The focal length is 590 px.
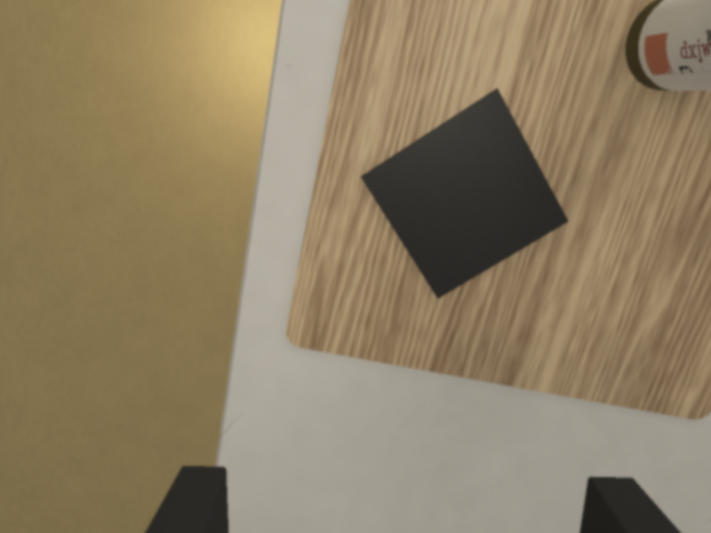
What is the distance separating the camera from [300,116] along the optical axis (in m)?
0.338

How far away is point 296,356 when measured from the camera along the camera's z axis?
0.380 m

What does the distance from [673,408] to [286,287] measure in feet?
0.880

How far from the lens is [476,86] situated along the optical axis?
0.336 m

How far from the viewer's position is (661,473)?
16.37 inches

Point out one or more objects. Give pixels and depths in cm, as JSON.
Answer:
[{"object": "tile", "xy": [465, 194], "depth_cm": 35.1}]

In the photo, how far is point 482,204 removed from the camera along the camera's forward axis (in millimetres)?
353

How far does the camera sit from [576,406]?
1.306 ft

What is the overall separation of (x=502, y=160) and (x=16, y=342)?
1110 mm

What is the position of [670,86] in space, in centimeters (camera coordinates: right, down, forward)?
(16.2, -9.3, 31.6)

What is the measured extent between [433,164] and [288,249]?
0.327 feet

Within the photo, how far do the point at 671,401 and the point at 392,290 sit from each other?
0.664 ft

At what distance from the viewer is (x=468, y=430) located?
0.400 metres

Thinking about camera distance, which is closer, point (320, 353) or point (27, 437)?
point (320, 353)

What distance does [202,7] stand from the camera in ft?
3.229

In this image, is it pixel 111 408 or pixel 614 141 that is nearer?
pixel 614 141

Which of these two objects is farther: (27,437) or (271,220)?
(27,437)

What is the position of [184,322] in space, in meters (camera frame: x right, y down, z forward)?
(-0.334, 0.108, 1.139)
